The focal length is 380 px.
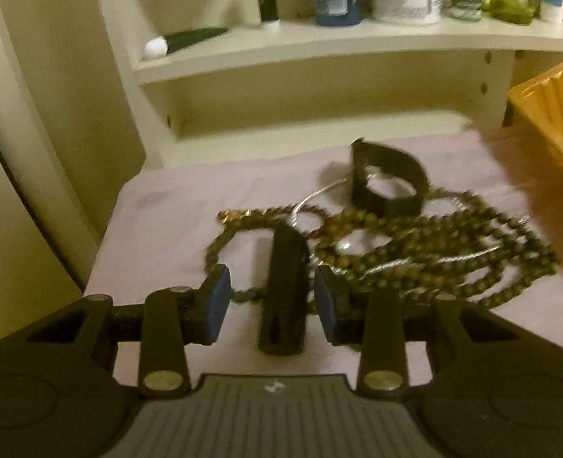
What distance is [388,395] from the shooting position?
60 millimetres

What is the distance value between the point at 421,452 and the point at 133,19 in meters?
0.315

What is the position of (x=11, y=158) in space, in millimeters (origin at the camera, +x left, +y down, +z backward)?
(314, -72, -351)

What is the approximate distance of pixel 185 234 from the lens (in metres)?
0.253

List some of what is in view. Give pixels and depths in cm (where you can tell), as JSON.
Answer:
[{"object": "cream shelf", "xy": [335, 38], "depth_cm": 25.1}, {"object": "black band", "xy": [386, 179]}]

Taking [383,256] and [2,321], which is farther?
[2,321]

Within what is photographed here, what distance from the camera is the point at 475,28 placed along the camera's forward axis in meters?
0.256

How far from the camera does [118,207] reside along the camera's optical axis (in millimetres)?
281

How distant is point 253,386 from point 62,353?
0.039 meters

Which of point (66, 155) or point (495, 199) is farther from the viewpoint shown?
point (66, 155)

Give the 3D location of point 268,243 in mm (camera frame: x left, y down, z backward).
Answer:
(8, 9, -239)

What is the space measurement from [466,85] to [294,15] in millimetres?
203

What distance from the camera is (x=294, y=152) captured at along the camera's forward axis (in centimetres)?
32.4

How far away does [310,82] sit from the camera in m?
0.362

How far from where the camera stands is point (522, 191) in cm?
24.3

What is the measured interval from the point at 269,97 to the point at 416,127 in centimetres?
15.2

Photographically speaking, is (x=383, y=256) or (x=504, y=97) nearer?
(x=383, y=256)

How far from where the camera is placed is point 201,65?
256 mm
